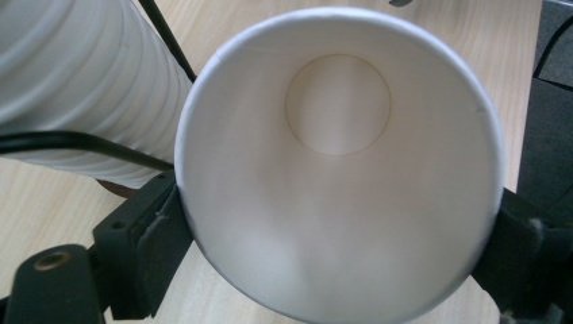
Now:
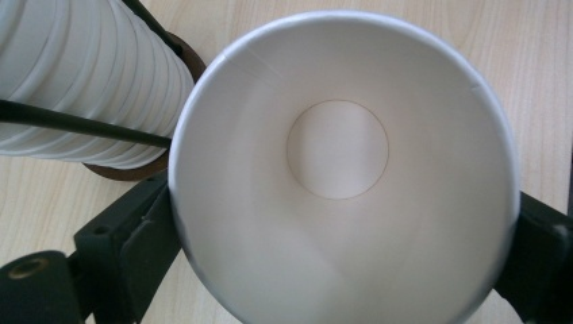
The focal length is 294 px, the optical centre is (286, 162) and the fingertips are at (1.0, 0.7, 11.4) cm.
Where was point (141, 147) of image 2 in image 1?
[148, 170]
